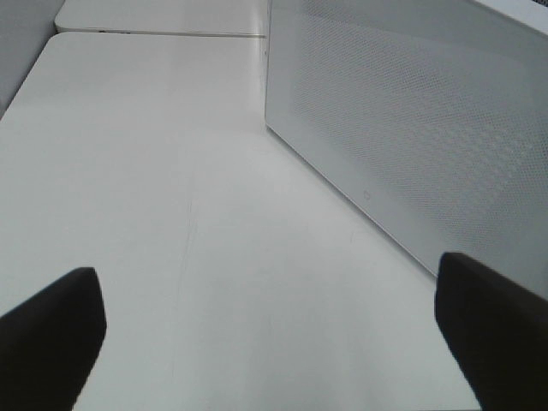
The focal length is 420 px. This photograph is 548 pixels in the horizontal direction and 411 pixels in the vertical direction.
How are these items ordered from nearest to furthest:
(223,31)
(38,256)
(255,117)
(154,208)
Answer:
(38,256), (154,208), (255,117), (223,31)

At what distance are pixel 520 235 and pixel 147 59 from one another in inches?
21.51

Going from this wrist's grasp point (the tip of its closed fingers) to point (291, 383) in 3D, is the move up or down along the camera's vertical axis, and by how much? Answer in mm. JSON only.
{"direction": "down", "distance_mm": 125}

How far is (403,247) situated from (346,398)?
16.1 centimetres

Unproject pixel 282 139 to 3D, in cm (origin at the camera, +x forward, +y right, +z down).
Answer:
(52.5, 1.3, -5.9)

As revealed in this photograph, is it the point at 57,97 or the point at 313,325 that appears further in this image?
the point at 57,97

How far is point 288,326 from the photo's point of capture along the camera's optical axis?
371 millimetres

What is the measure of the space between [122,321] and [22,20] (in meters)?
0.474

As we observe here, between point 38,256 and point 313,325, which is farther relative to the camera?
point 38,256

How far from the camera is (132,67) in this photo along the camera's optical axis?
62.7 cm

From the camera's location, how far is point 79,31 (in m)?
0.692

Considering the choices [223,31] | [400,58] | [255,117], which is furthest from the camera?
[223,31]

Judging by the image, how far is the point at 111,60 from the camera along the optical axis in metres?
0.637

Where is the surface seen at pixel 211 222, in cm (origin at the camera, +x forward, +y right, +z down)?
(44.3, -6.4, 3.7)

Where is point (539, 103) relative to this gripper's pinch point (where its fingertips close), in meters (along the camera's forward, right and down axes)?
(0.136, 0.161, -0.082)

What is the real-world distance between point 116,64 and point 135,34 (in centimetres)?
8.9

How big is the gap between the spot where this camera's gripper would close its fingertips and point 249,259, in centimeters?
29.7

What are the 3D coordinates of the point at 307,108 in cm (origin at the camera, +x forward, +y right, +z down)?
(45.2, 3.8, -8.4)

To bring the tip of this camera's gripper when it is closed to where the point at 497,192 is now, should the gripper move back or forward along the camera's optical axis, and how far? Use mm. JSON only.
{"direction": "forward", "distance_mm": 187}

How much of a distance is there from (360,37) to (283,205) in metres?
0.192

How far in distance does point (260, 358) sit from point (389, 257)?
6.37 inches

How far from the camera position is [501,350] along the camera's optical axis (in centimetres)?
9.3

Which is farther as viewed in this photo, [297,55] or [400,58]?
[297,55]

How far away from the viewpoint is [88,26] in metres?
0.698

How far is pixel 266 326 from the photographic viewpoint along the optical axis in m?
0.370

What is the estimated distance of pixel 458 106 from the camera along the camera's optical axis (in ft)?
0.997

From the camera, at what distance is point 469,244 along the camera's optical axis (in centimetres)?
35.1
